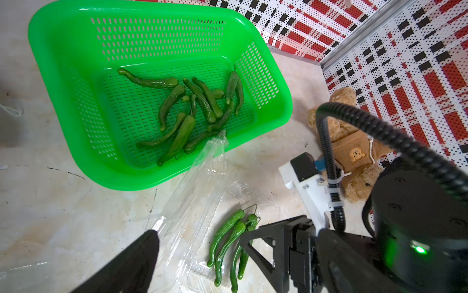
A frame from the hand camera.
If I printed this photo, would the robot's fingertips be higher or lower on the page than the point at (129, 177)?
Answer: In the photo, the robot's fingertips appear lower than the point at (129, 177).
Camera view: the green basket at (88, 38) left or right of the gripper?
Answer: Left, that's it.
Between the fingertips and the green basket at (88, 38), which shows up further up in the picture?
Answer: In the picture, the green basket at (88, 38) appears further up.
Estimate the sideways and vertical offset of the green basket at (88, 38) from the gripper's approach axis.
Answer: It's 23.1cm to the left and 11.1cm up.
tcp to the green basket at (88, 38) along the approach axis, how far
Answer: The green basket at (88, 38) is 23.6cm ahead.
